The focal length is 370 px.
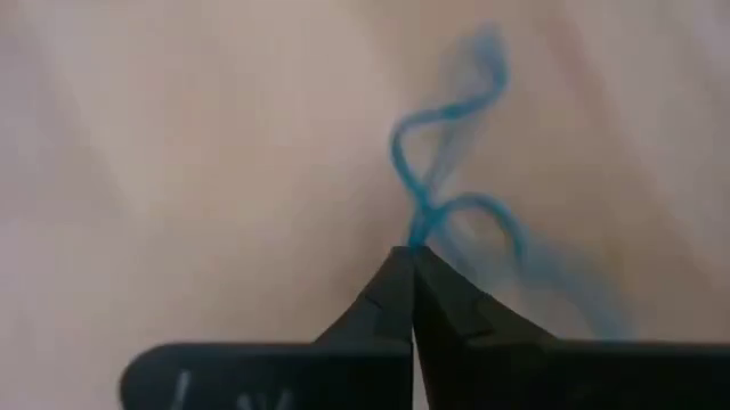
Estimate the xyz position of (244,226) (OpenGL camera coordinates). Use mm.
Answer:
(-33, -6, -103)

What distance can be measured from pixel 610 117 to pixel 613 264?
0.04 meters

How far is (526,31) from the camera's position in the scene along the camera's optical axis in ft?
0.33

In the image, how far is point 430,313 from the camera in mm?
74

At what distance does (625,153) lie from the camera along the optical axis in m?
0.10

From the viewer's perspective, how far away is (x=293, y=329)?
102 millimetres

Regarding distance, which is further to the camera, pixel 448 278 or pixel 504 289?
pixel 504 289

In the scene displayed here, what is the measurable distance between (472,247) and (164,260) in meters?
0.09

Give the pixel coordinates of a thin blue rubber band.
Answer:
(449, 149)

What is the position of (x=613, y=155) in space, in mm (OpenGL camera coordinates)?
(67, 13, -98)

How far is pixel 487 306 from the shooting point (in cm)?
6.7

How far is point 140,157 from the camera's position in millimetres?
106

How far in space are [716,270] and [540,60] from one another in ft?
0.23

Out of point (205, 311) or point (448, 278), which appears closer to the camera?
point (448, 278)

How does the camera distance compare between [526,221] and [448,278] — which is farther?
[526,221]

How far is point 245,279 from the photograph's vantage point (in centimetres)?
10.3

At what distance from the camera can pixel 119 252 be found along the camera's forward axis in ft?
0.35

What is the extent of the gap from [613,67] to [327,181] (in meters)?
0.08
